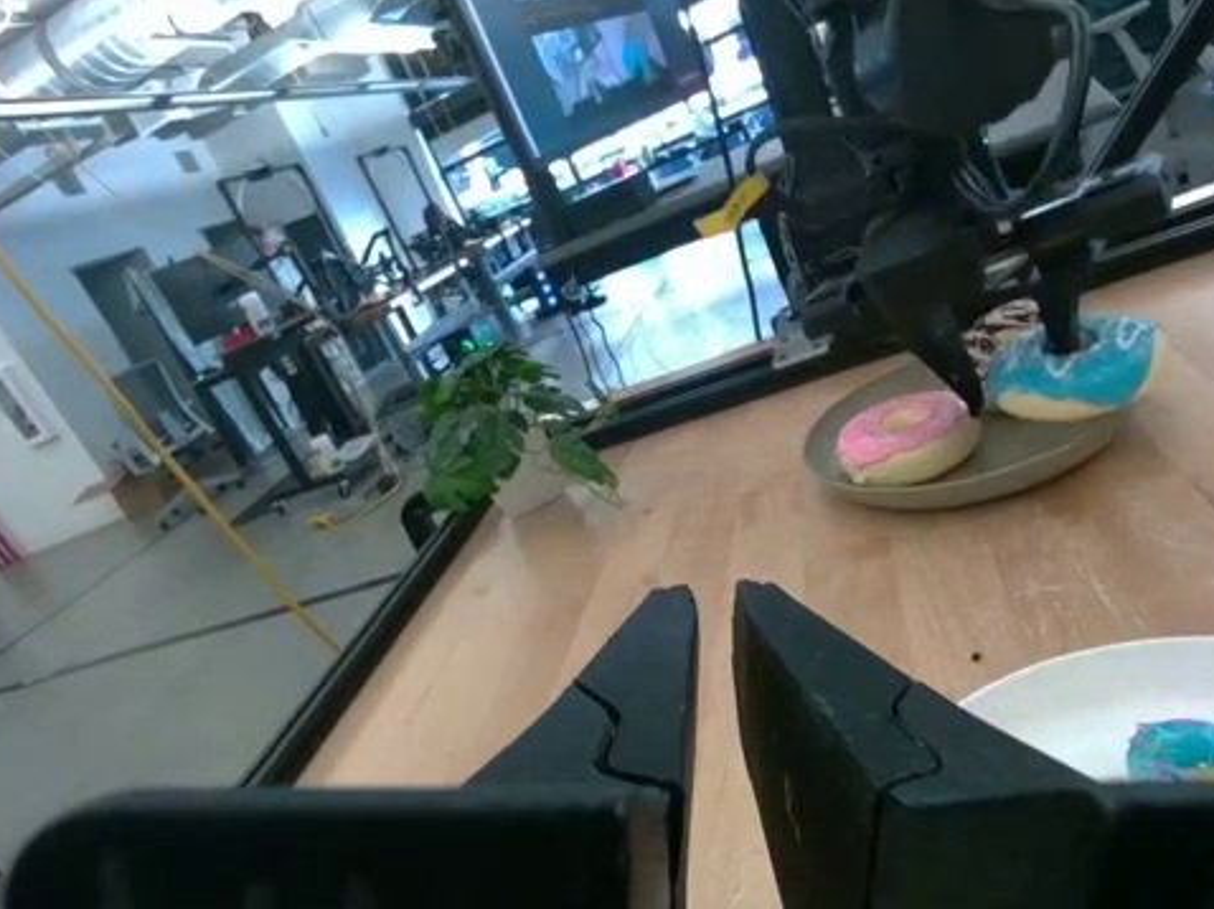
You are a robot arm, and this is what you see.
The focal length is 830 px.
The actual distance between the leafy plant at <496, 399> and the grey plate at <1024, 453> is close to 391 mm.
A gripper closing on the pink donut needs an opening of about 75 mm.
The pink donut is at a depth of 464 mm.
